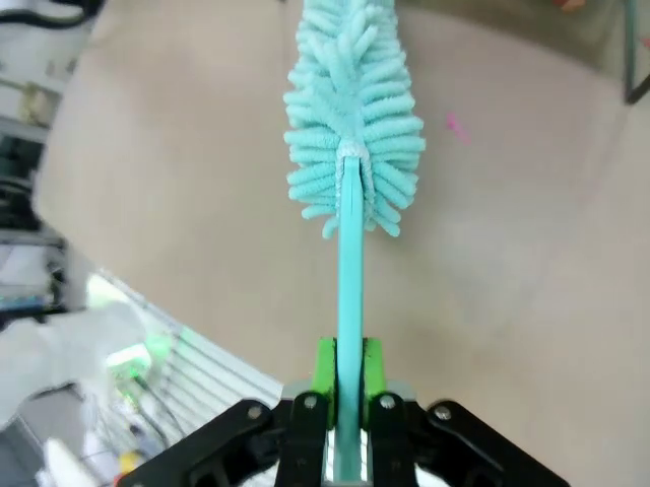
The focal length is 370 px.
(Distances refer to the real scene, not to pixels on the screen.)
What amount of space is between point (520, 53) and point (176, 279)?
1.462 feet

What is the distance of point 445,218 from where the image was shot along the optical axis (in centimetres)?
31.2

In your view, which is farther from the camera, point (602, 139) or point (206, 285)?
point (206, 285)

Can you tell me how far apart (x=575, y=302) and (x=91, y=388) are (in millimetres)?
709

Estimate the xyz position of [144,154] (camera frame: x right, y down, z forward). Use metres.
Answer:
(-0.230, -0.126, 0.425)

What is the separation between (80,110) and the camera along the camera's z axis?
0.480 m

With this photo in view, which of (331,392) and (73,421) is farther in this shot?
(73,421)

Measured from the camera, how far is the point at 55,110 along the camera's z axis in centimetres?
172.9

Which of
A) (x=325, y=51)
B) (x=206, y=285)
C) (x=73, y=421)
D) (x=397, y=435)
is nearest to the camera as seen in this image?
(x=397, y=435)

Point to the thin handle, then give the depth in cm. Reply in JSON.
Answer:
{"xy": [347, 294], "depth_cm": 13.2}

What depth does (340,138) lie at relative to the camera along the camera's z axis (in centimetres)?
15.5

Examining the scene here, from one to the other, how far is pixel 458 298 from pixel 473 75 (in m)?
0.210

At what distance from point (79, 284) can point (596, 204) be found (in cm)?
218.6

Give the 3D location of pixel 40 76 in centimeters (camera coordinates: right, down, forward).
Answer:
(-146.6, -91.2, 133.1)

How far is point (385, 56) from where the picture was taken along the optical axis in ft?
0.555

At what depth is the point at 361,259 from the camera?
0.448ft

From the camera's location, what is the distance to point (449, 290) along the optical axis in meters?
0.311

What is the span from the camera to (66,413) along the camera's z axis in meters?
1.710
